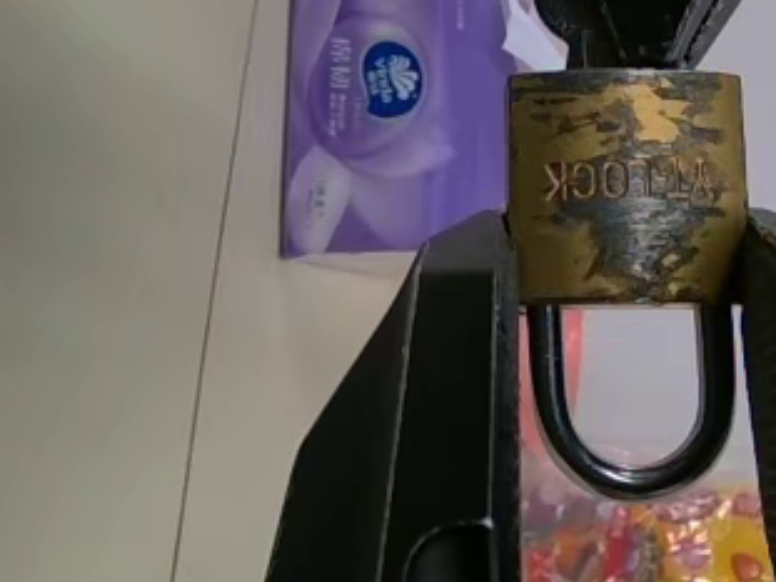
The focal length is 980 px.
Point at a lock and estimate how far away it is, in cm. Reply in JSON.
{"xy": [627, 158], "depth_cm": 9.9}
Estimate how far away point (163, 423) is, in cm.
28.0
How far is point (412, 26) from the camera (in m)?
0.339
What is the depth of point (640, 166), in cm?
9.8
